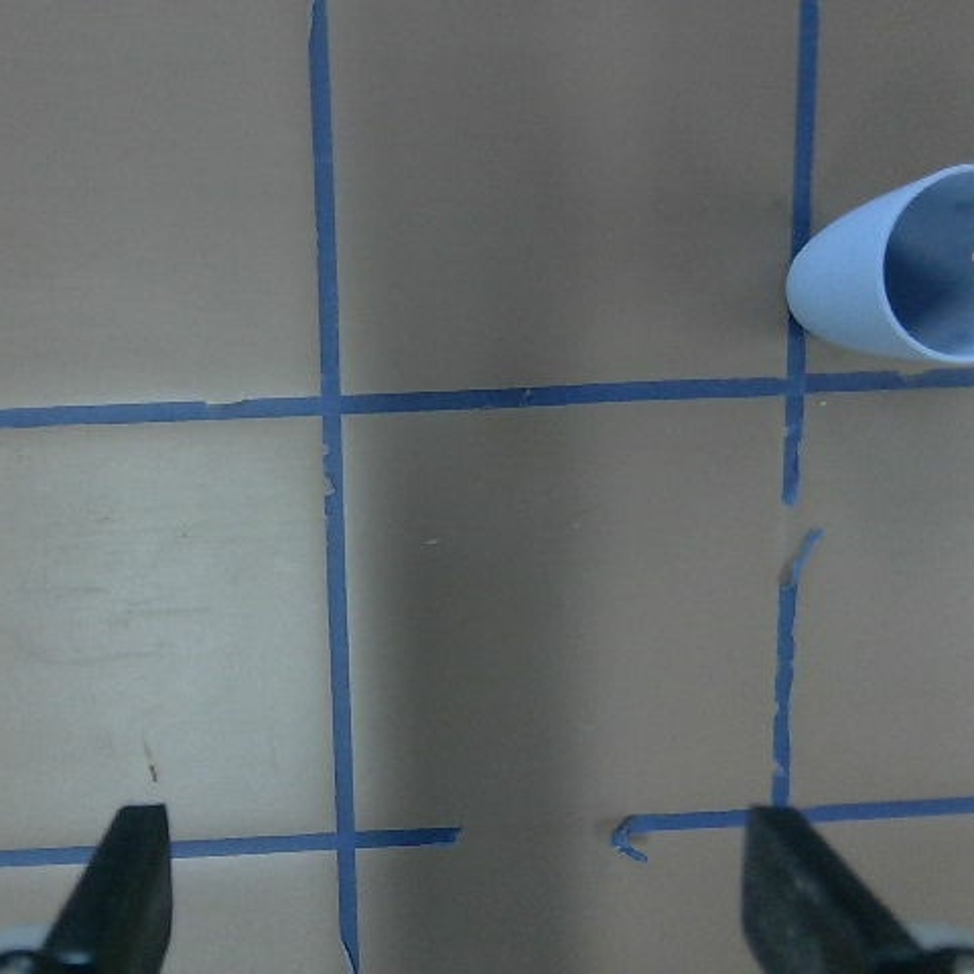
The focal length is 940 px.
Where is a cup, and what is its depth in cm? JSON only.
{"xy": [887, 313], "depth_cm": 37.6}
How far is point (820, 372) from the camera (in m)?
0.48
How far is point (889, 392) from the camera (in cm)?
48.7
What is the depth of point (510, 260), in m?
0.47
